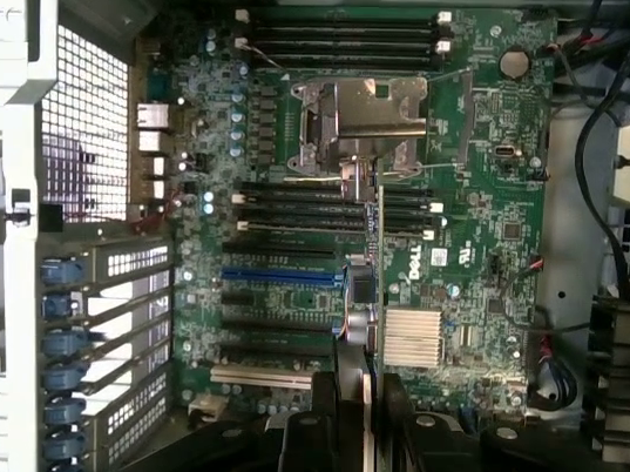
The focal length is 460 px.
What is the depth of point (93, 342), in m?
0.273
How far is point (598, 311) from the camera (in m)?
0.290
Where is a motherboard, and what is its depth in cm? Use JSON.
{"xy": [452, 86], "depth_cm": 34.0}
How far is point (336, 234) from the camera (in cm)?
35.6
